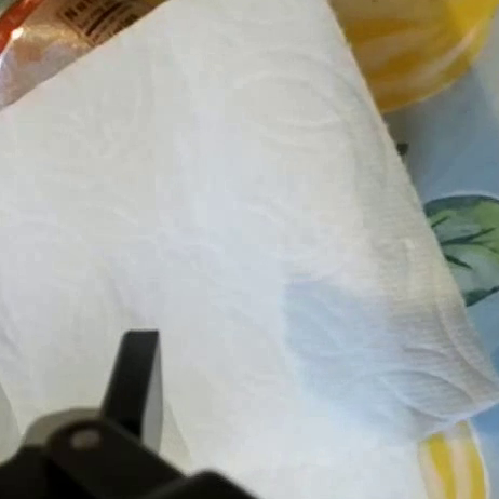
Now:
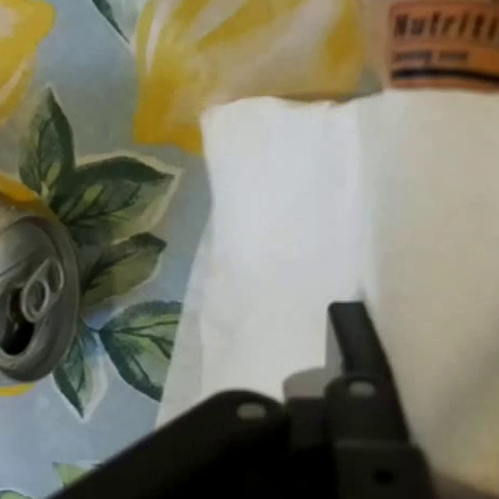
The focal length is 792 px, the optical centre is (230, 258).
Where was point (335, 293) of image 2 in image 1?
[124, 294]
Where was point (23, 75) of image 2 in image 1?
out of view
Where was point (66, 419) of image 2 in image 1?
out of view
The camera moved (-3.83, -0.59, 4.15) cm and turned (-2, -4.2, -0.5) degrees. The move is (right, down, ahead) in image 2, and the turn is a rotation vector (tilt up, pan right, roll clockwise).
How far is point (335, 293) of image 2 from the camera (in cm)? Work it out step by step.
In image 1: (124, 294)
Lens distortion: small
Corrected for the turn = (124, 294) rotated by (2, 4.2, 0.5) degrees = (183, 265)
Shift in x = 183 - 335 = -152 px
Pixels from centre = 183 - 230 = -47 px
Depth = (focal length · move right - pixels from centre · move ahead) / shift = (792 · (-3.83) - (-47) · 4.15) / (-152) = (-3033.36 - (-195.05)) / (-152) = -2838.31 / (-152) = 18.7 cm
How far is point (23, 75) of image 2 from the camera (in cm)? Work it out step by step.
In image 1: out of view, so can't triangulate
Depth by eye ≈ 27.1 cm
